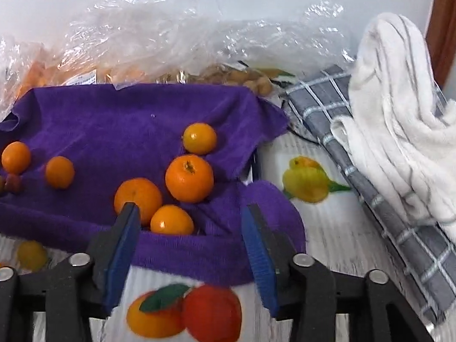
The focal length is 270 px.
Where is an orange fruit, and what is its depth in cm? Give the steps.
Location: (189, 178)
Endpoints: (165, 178), (213, 178)
Span in pixels = 213 - 165 = 48 px
Real span ≈ 4.0 cm
Depth = focal length · real span / span in pixels = 270 · 4.0 / 48 = 22.5 cm
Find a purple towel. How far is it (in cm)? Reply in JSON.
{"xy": [116, 136], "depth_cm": 30.5}
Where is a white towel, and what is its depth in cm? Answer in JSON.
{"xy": [415, 155], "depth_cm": 17.5}
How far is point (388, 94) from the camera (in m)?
0.209
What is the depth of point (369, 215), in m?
0.201
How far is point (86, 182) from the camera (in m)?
0.255
